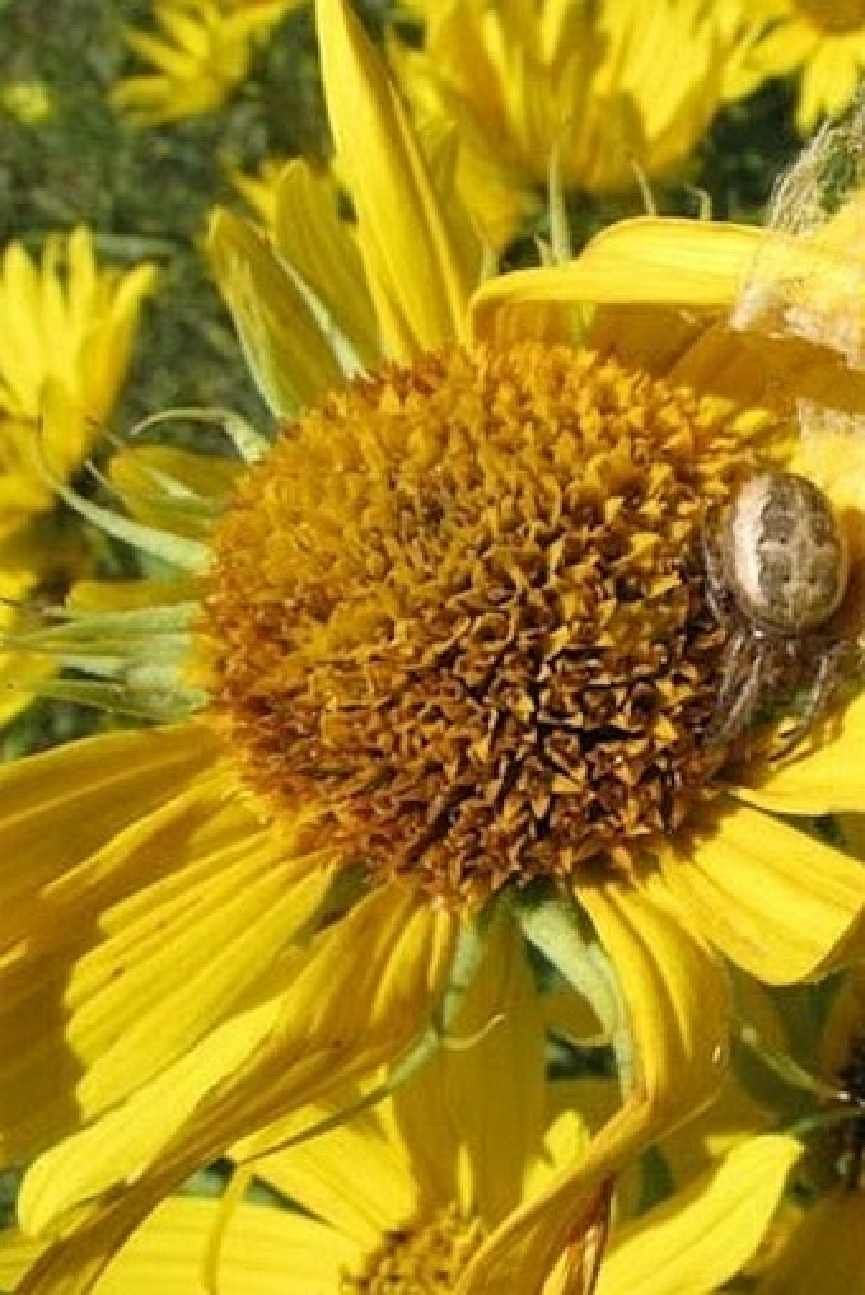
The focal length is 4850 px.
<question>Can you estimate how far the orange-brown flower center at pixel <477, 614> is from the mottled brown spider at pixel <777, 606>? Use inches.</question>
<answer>0.6 in</answer>
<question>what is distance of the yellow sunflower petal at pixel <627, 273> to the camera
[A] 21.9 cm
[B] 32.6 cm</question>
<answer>A</answer>
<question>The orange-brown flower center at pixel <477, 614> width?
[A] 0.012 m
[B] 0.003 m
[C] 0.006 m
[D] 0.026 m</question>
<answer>D</answer>
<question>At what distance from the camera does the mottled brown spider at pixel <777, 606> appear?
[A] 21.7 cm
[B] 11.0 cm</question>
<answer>A</answer>
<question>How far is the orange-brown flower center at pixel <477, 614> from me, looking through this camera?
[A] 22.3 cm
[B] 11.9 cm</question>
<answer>A</answer>
